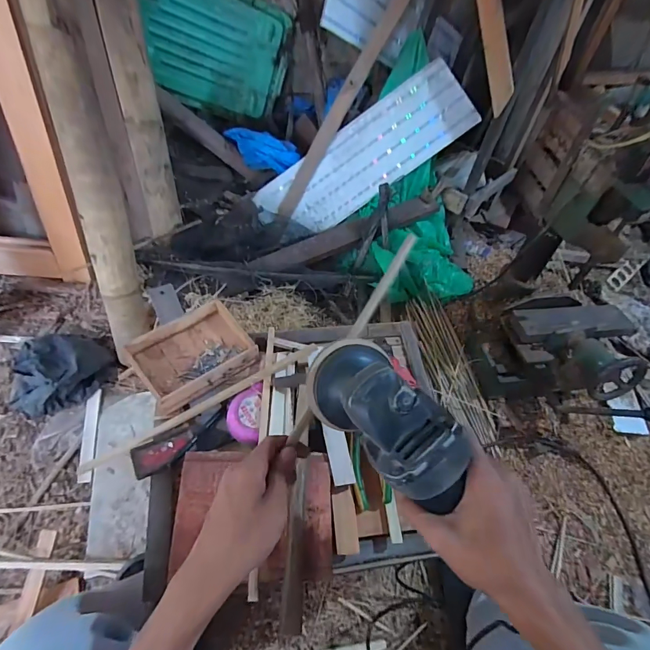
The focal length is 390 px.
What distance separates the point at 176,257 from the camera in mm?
975

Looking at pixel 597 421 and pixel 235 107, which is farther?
pixel 235 107

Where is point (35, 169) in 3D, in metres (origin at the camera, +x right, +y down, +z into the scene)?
(-0.709, -0.380, 0.956)

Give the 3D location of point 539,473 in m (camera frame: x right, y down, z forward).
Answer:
(0.492, 0.340, 0.895)

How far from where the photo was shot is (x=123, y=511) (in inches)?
30.75

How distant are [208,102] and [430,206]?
31.80 inches

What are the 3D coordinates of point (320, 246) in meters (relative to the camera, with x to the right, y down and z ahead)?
(-0.012, -0.214, 1.070)

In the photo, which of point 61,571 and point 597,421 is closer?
point 61,571

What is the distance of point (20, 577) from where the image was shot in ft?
2.320

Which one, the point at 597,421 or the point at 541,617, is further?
the point at 597,421

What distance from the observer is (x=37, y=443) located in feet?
2.745

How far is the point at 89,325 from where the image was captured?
3.372 ft

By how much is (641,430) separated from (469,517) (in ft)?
3.082

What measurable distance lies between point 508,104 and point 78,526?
1.352 meters

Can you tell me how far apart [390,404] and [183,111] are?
1086mm

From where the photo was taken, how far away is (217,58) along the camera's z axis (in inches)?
47.81

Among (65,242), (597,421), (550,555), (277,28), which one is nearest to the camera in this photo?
(550,555)

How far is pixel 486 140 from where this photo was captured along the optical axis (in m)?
1.040

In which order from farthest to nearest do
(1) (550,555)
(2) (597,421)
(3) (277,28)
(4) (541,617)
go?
1. (3) (277,28)
2. (2) (597,421)
3. (1) (550,555)
4. (4) (541,617)

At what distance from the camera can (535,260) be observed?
0.875 metres

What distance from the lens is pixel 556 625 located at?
26.5 cm

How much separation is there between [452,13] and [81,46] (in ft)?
3.881

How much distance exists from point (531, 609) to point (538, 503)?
716mm
